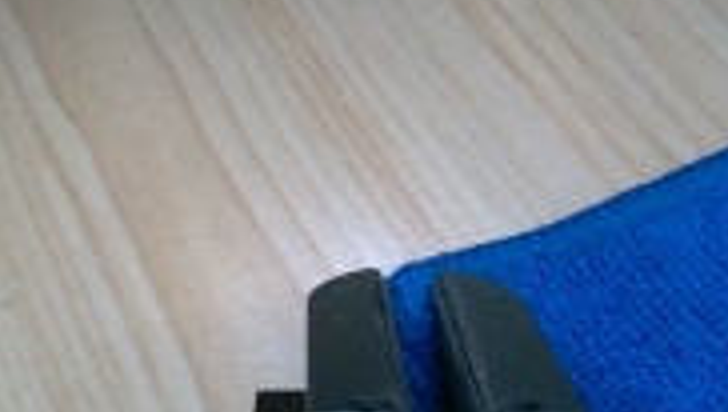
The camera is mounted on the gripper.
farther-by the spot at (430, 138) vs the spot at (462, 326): 0.05 meters
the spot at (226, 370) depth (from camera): 0.12 meters
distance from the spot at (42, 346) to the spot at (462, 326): 0.06 meters
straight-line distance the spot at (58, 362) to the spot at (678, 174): 0.09 meters
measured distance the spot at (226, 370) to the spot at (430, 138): 0.05 meters
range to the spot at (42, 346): 0.12 meters
